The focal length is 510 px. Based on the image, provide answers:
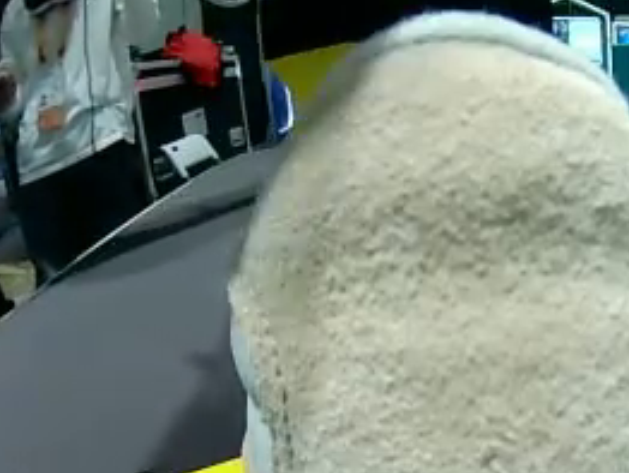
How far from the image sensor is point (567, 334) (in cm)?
5.3

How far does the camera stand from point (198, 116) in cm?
236.7

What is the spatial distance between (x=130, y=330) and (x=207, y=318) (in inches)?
2.14

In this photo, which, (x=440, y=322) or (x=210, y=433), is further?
(x=210, y=433)

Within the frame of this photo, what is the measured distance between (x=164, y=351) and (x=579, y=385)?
0.245 meters

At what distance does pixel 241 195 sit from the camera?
606 millimetres

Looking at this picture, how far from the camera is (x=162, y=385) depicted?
0.767 ft

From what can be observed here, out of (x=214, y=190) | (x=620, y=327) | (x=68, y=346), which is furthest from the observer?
(x=214, y=190)

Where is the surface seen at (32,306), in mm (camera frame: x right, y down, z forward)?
(-248, 52, 387)

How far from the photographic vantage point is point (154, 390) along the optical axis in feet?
0.753

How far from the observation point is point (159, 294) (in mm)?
349

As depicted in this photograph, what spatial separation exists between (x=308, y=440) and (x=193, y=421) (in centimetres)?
15.6

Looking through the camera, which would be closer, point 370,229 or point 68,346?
point 370,229

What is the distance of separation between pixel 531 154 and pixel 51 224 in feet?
4.901

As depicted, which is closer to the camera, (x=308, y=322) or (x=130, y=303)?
(x=308, y=322)

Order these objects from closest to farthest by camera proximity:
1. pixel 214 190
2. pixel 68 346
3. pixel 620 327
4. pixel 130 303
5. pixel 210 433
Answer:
pixel 620 327
pixel 210 433
pixel 68 346
pixel 130 303
pixel 214 190

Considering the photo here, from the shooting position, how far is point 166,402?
0.218m

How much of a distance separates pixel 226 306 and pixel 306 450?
0.252 m

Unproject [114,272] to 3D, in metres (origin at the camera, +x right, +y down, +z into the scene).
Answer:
(-0.179, 0.028, 0.423)

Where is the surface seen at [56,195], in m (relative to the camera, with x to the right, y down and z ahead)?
(-0.742, -0.121, 1.306)

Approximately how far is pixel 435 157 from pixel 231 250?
35.8 centimetres

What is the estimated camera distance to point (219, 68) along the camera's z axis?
241.9cm

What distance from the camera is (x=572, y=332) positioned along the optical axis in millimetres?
53
